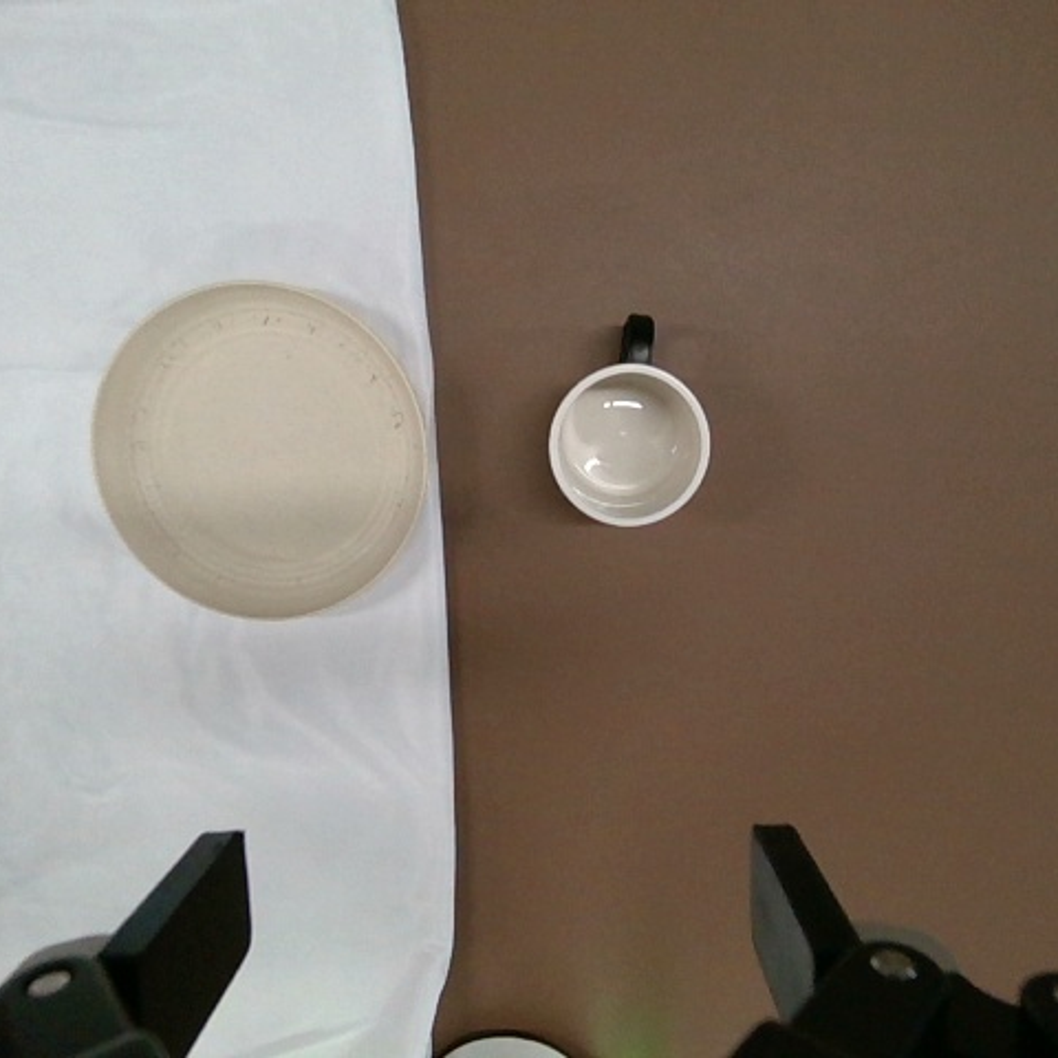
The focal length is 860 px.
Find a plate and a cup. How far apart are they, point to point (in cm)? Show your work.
Plate: at (258, 424), depth ≈ 58.6 cm
Cup: at (631, 428), depth ≈ 58.3 cm
Gap in the image plane ≈ 25.6 cm
Depth gap = 58.6 - 58.3 = 0.3 cm
Distance = sqrt(gap in the image plane^2 + depth gap^2) = sqrt(25.6^2 + 0.3^2) = 25.6 cm
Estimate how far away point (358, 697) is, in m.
0.62
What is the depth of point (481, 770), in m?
0.63
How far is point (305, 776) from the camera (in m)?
0.63
